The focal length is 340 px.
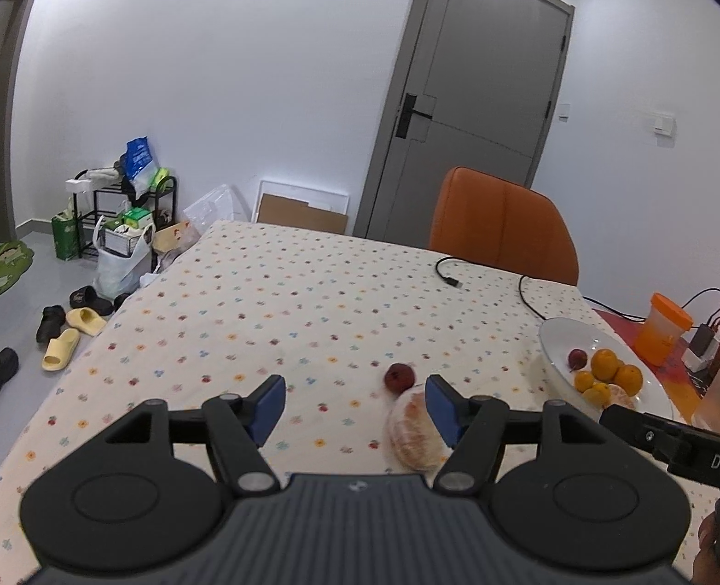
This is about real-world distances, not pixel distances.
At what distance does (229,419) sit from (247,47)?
6.028 ft

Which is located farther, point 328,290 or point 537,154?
point 537,154

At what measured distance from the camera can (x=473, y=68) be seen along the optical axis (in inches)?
55.15

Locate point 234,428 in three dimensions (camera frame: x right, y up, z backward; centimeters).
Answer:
(-3.2, -3.5, -7.9)

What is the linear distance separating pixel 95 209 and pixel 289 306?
2058 millimetres

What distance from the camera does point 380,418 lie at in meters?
0.244

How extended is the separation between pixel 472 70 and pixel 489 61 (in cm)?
11.7

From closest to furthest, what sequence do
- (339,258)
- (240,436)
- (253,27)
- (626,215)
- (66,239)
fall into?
(240,436), (339,258), (626,215), (253,27), (66,239)

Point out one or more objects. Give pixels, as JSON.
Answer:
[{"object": "clear cup", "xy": [719, 398]}]

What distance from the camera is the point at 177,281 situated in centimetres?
33.3

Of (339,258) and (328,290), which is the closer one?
(328,290)

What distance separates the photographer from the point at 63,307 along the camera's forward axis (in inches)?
47.02

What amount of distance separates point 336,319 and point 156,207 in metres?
1.563

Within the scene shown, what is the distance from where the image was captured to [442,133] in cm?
156.8

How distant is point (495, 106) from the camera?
1493mm

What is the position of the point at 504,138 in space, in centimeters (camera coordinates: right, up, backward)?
(76.8, 82.1, -157.4)

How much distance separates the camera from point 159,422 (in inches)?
2.92

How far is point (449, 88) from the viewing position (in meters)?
1.455
